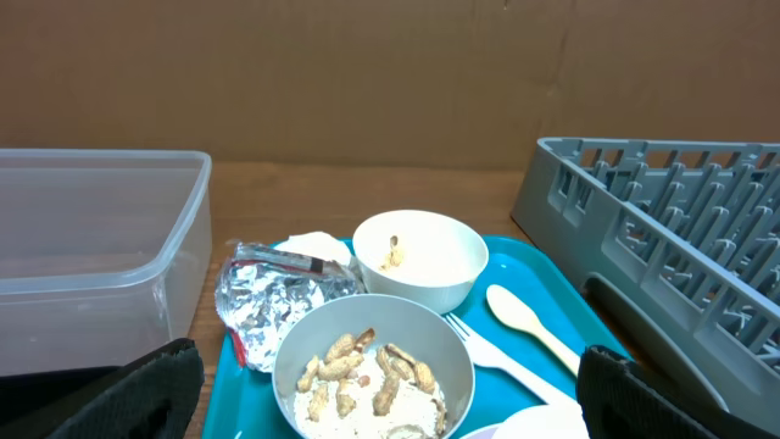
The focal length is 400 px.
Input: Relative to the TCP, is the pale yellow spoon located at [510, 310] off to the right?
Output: yes
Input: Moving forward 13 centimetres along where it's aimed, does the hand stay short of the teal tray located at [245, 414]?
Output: no
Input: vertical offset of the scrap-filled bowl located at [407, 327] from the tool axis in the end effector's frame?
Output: down by 12 centimetres
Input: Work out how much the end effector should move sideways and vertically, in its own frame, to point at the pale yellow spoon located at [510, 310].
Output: right by 10 centimetres and down by 15 centimetres
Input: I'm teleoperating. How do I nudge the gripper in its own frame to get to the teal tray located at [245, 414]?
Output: left by 9 centimetres, down by 15 centimetres and forward by 10 centimetres
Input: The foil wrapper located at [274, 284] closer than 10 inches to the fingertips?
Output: yes
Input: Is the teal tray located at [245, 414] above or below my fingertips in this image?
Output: below
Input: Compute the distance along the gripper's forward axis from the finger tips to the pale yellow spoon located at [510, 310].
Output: 20 centimetres
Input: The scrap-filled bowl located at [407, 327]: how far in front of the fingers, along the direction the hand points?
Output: 15 centimetres
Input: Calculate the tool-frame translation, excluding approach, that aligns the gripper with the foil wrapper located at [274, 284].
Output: left by 8 centimetres and down by 10 centimetres
